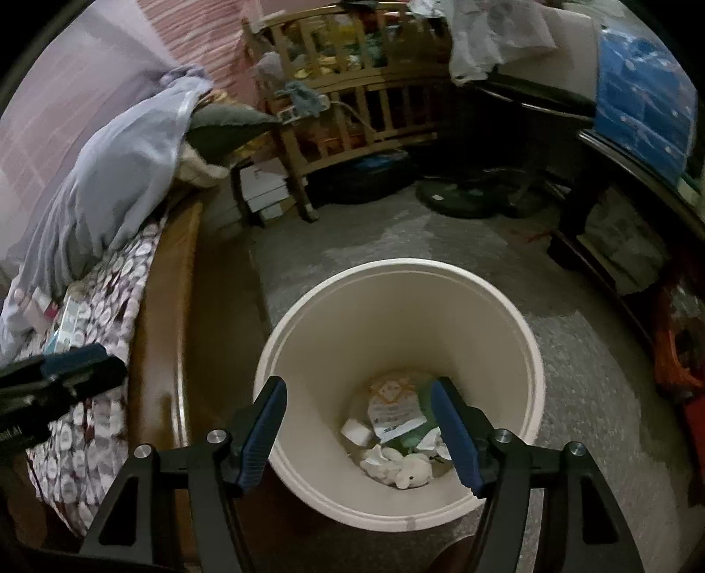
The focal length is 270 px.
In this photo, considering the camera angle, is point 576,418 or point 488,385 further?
point 576,418

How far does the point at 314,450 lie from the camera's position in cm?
28.2

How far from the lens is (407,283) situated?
306mm

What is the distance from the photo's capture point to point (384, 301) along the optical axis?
328 millimetres

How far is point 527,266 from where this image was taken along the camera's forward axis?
703mm

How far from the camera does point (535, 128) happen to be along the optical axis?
0.563 metres

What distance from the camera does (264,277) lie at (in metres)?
0.888

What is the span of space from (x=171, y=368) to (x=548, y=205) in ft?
4.129

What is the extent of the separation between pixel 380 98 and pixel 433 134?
280mm

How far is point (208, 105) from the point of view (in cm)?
32.6

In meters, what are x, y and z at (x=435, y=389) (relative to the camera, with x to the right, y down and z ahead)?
(0.035, 0.033, 0.109)

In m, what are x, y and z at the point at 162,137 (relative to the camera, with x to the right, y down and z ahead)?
(-0.286, -0.260, 0.264)

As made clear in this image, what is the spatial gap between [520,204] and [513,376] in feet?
2.891

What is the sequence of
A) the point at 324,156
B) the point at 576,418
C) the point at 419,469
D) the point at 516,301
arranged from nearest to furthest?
the point at 419,469 < the point at 576,418 < the point at 516,301 < the point at 324,156

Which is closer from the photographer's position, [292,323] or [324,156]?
[292,323]

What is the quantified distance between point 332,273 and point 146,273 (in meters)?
0.610

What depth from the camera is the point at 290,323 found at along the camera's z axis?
280 millimetres
